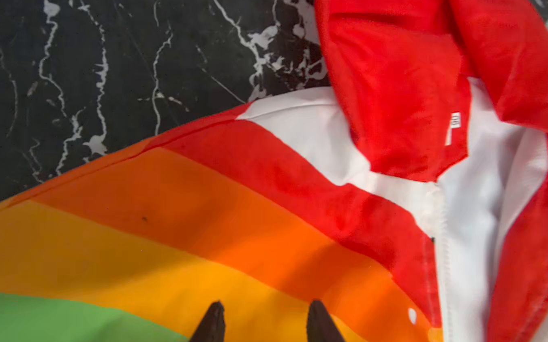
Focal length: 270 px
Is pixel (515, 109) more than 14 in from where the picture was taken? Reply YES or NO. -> NO.
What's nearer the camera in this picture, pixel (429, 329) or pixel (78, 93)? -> Pixel (78, 93).
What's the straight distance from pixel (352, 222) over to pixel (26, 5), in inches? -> Approximately 7.9 in.
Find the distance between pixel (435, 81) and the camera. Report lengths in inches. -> Approximately 5.8 in.
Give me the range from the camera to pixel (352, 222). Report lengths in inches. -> Approximately 6.2 in.
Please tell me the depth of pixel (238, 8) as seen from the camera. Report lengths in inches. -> Approximately 6.3 in.
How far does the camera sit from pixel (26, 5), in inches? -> Approximately 5.2 in.
